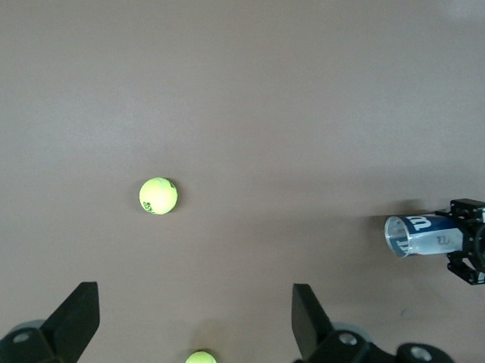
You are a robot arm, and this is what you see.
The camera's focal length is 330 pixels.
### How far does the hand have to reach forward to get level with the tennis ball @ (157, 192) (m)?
about 0.421 metres

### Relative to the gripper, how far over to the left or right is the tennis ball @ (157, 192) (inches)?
3.7 inches to the left

